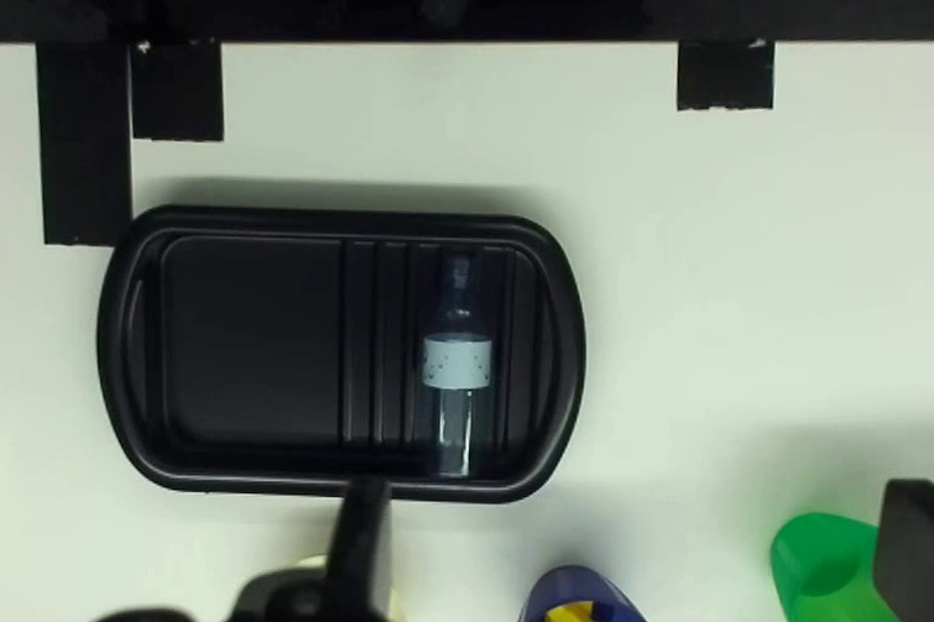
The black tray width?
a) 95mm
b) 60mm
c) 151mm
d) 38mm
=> c
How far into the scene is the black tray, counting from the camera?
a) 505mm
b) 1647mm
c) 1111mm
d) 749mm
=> a
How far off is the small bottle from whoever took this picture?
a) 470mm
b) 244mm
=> a
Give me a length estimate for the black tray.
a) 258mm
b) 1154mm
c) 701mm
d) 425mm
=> a
